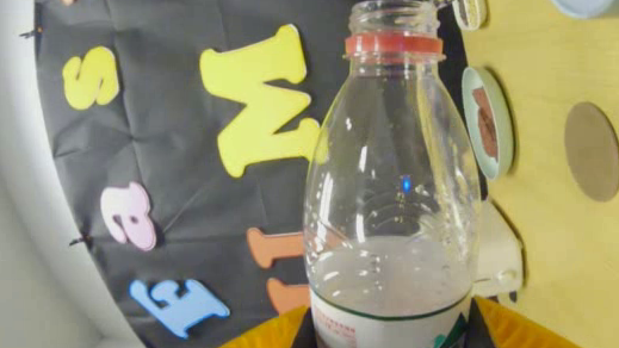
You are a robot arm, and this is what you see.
Let me know the depth of pixel (487, 10).
A. 2.158 m
B. 0.230 m
C. 0.486 m
D. 1.024 m
Answer:
C.
Given the white block at (500, 256) and the round brown coaster at (593, 151), return the one farther from the camera.
A. the white block
B. the round brown coaster
Answer:
A.
I want to know how far pixel (402, 328) is from the camera.
A. 0.053 m
B. 0.190 m
C. 0.028 m
D. 0.101 m
Answer:
D.
For this photo, is pixel (255, 277) or pixel (110, 243) closer to the camera?
A. pixel (110, 243)
B. pixel (255, 277)
Answer:
B.
Estimate the distance between the camera and pixel (242, 69).
A. 0.920 m
B. 0.567 m
Answer:
A.
Where along the depth axis is pixel (497, 79), counting from the camera?
A. 0.538 m
B. 3.805 m
C. 1.982 m
D. 1.032 m
Answer:
A.
Work out how far pixel (242, 129) is from the camera's viewpoint.
A. 1.839 m
B. 0.969 m
C. 3.489 m
Answer:
B.
How far does the white block at (500, 256) sit from pixel (110, 243)?
A. 3.679 m
B. 2.606 m
C. 1.846 m
D. 1.308 m
Answer:
D.
